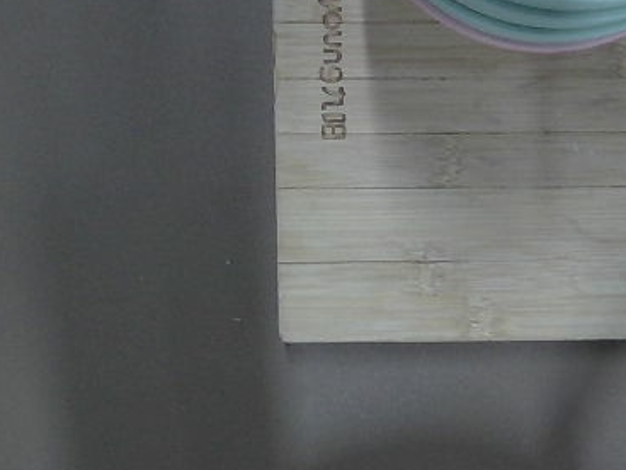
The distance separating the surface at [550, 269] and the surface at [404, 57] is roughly 4.2 inches.
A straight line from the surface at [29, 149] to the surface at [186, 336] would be 4.1 inches long.
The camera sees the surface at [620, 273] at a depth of 12.4 inches.
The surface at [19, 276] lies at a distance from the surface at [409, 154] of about 6.9 inches.
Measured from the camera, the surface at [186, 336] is 13.8 inches away.
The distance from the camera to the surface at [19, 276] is 14.0 inches.
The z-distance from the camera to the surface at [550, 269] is 12.5 inches.
